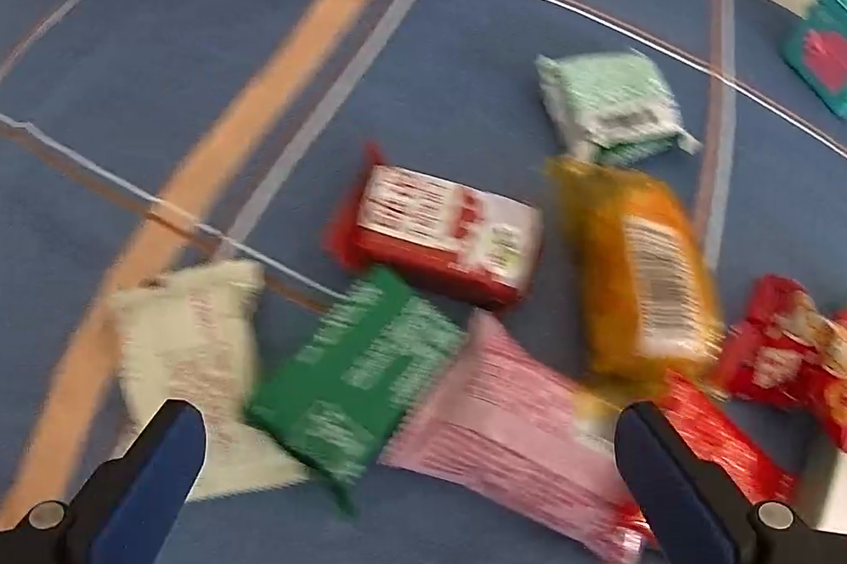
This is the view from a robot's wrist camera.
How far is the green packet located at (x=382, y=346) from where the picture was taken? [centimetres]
about 17.2 cm
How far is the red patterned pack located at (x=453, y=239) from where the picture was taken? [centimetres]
about 19.4 cm
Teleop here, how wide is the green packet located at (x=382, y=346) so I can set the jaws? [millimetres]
about 39 mm
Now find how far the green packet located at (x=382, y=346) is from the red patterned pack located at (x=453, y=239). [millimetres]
about 49 mm
